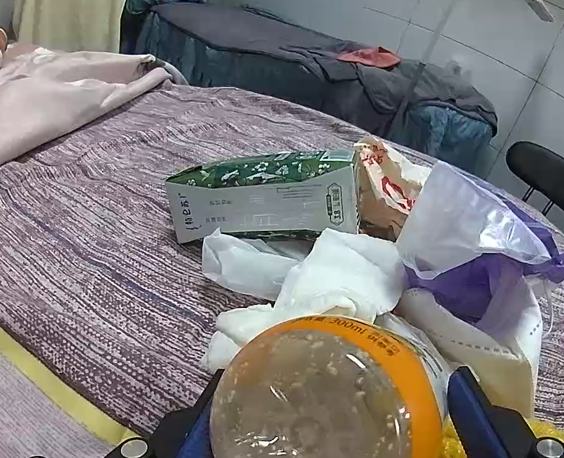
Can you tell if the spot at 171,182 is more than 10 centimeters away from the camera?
Yes.
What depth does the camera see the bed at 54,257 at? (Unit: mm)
224 millimeters.
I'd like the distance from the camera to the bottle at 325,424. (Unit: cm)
7.9 centimeters.
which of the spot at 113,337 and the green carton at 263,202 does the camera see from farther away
The green carton at 263,202.
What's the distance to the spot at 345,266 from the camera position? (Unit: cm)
18.5 centimeters.
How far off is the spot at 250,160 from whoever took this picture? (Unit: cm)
23.2 centimeters.
